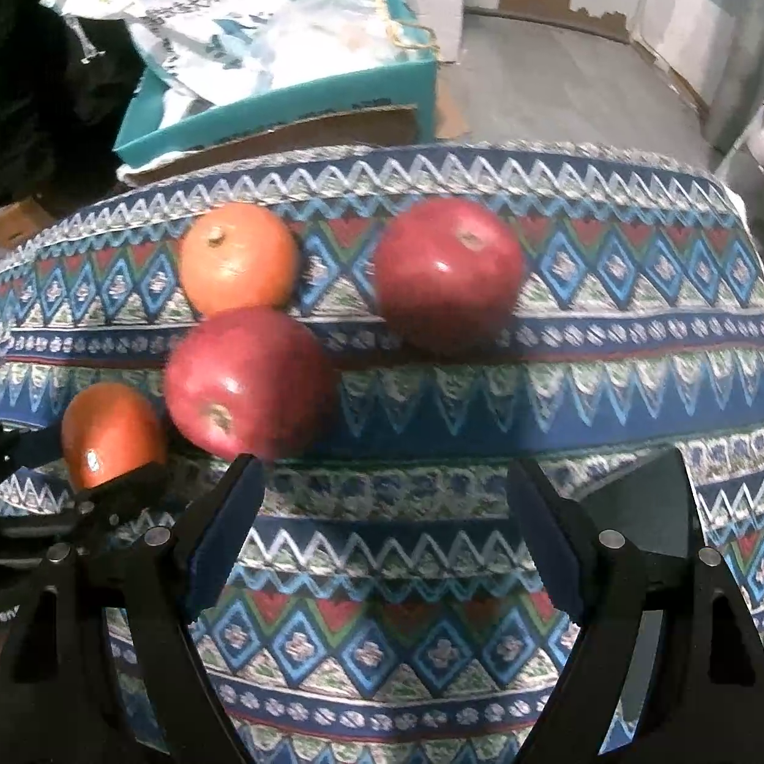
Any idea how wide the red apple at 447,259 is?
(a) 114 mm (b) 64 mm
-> b
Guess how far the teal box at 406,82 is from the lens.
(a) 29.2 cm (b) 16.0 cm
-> a
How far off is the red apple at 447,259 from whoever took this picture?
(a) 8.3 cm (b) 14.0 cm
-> b
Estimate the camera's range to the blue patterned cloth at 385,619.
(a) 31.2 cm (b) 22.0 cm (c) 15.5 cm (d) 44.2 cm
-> c
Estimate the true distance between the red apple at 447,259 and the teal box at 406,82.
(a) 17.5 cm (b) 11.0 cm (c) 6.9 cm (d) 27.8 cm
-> d
